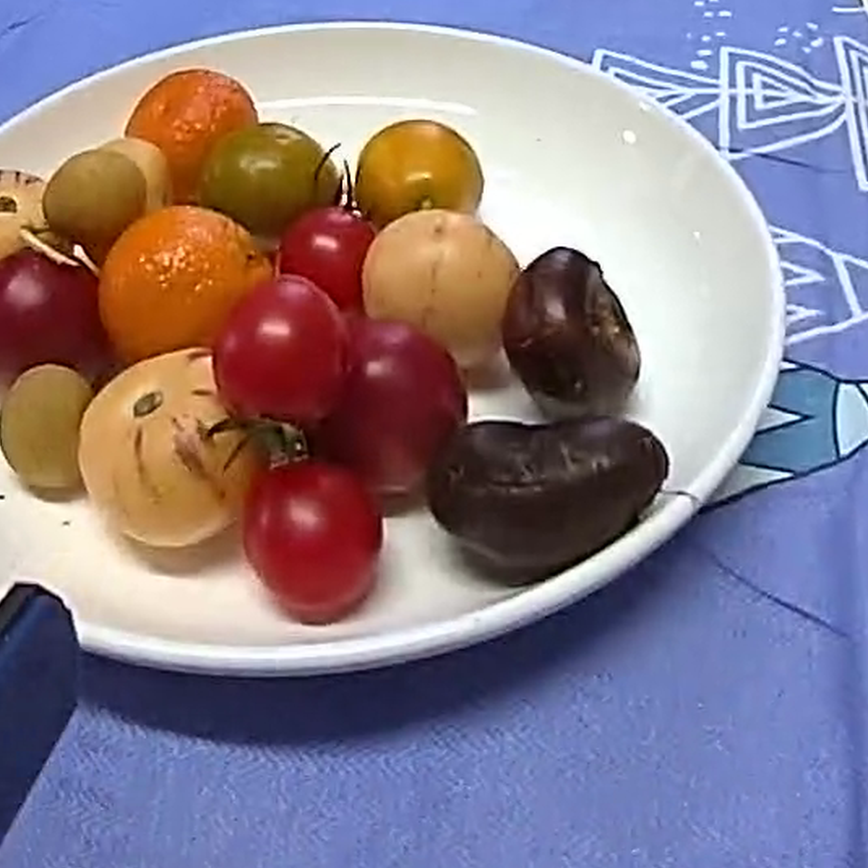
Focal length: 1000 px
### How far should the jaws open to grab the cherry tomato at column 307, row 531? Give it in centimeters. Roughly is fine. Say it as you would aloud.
Three centimetres.

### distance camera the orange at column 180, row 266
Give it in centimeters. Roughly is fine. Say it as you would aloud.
Twenty-three centimetres.

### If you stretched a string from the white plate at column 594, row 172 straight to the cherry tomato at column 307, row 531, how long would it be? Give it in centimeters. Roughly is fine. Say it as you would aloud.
Seventeen centimetres.

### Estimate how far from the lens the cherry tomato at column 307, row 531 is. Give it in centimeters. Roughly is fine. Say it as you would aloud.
Nineteen centimetres.

